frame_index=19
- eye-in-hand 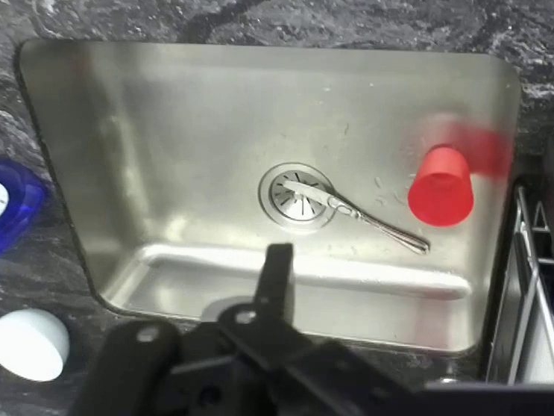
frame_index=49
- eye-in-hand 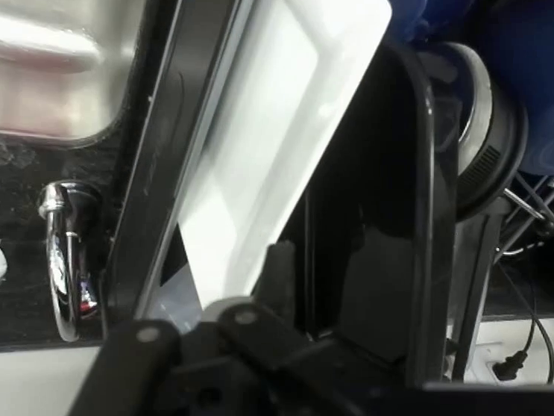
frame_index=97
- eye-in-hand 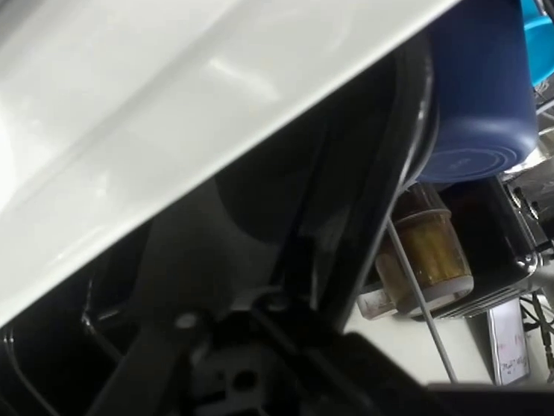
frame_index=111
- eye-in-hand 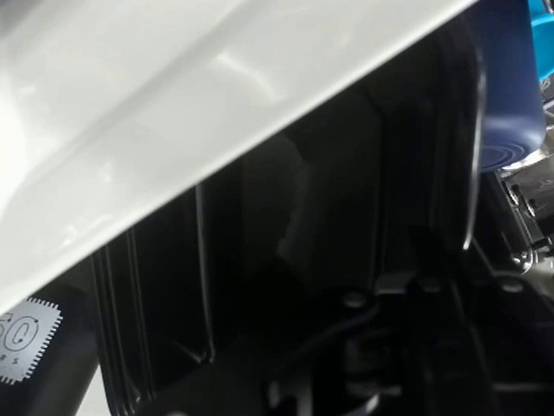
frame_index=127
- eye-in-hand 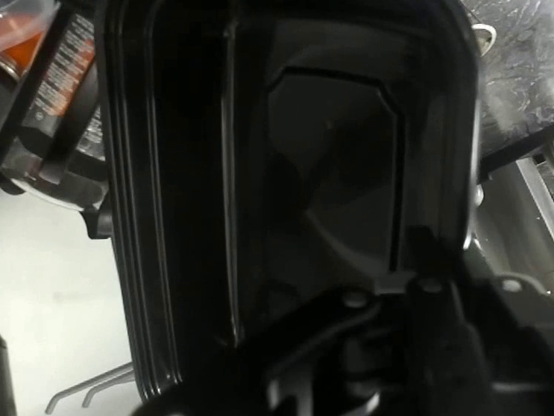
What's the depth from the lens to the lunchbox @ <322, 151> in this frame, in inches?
Approx. 10 inches
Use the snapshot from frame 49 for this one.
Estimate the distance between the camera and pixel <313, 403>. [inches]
Approx. 4 inches
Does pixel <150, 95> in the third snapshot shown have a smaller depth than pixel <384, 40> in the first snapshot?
Yep
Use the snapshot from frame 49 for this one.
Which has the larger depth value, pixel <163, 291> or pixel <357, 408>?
Pixel <163, 291>
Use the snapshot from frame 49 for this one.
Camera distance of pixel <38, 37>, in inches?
Approx. 19 inches
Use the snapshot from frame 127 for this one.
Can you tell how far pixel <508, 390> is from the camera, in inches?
Approx. 4 inches
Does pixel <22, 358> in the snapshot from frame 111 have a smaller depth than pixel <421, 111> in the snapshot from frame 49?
Nope
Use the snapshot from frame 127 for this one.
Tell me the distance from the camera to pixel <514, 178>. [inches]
Approx. 58 inches
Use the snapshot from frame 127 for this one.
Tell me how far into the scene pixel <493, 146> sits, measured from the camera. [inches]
Approx. 57 inches
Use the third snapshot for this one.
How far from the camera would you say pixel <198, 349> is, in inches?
Approx. 4 inches
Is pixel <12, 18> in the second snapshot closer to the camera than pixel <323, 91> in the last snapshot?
Nope
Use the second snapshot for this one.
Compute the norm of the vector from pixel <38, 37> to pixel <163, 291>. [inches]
Approx. 10 inches
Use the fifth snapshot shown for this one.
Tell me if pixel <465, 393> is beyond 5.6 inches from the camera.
Nope
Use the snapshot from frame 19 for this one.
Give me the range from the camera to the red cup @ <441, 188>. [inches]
Approx. 24 inches
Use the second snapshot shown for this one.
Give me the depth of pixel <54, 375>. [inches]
Approx. 18 inches
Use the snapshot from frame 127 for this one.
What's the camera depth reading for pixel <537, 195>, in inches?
Approx. 57 inches
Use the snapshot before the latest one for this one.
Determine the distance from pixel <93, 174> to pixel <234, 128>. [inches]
Approx. 2 inches
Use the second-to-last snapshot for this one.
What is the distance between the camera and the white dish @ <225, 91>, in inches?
Approx. 5 inches
